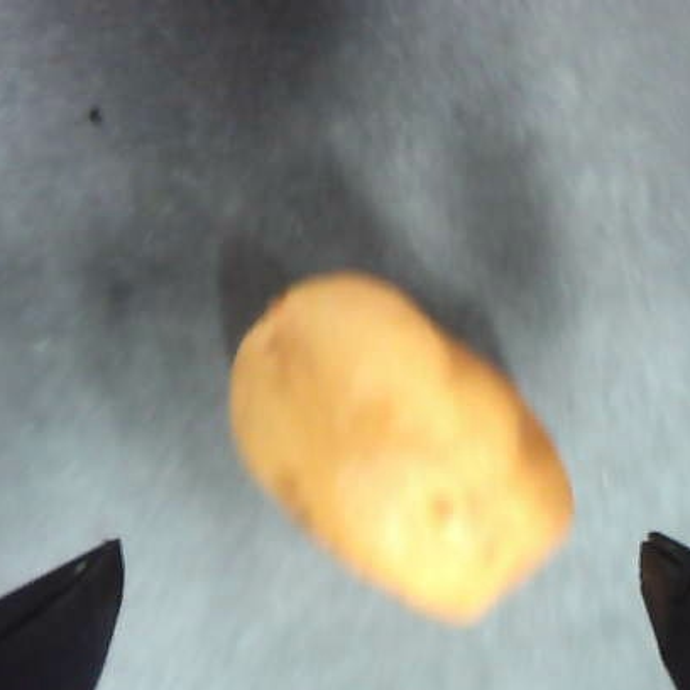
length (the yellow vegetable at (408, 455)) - 90 mm
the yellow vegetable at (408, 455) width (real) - 57 mm
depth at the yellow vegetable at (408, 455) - 170 mm
